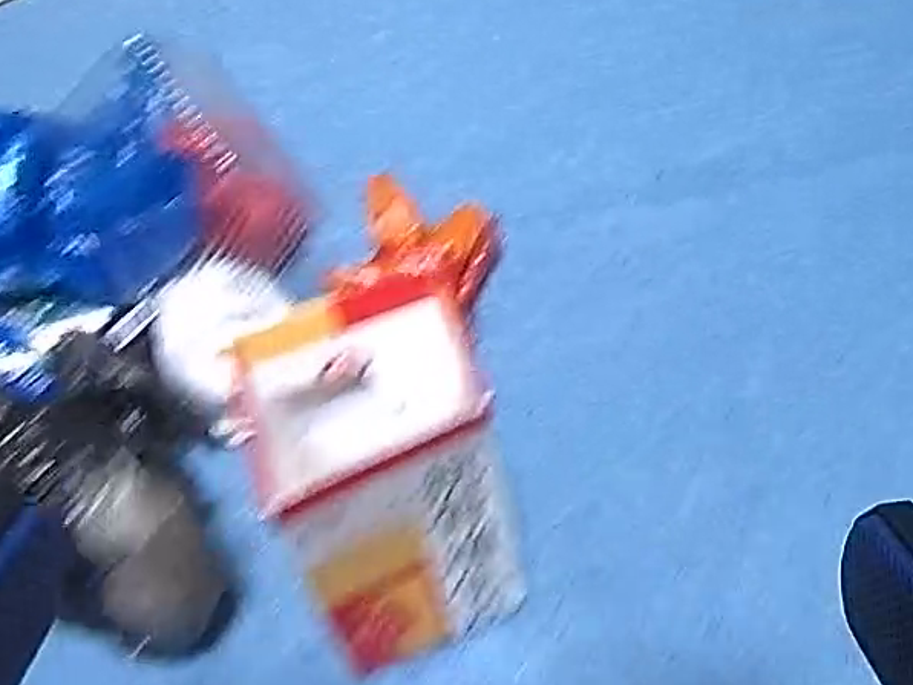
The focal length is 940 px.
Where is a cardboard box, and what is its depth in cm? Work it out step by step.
Pixel: (365, 406)
Edges: (264, 515), (492, 430)
Apparent size = √((492 - 264)² + (515 - 430)²) = 243 px
True size ≈ 4.5 cm
Distance from the camera = focal length · true size / apparent size = 940 · 4.5 / 243 = 17.4 cm
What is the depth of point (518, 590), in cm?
21.2
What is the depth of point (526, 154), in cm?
37.3
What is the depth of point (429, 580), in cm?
19.2
